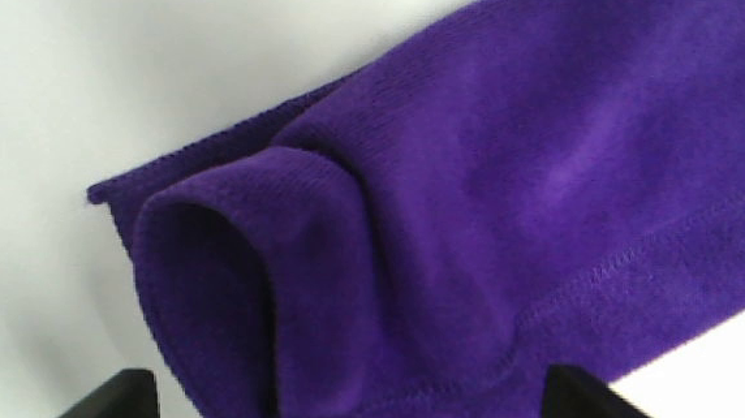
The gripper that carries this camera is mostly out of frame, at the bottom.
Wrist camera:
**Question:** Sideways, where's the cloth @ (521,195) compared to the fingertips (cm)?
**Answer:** 5.2 centimetres to the right

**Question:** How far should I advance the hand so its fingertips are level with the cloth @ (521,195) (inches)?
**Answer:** 3.1 inches

